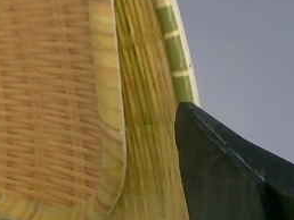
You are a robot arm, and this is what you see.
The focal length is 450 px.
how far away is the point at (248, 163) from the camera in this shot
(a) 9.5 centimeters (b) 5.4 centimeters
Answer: (a)
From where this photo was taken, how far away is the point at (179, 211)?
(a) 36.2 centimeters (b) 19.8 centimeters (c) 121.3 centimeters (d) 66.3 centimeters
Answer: (b)
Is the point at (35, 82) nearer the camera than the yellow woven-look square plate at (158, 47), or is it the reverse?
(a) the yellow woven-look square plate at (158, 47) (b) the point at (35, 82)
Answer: (a)
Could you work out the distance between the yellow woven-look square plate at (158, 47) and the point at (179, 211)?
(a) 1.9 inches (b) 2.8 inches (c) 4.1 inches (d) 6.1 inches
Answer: (b)
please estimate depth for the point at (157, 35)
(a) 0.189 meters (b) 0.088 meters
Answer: (a)
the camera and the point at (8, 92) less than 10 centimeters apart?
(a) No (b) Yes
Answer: (a)
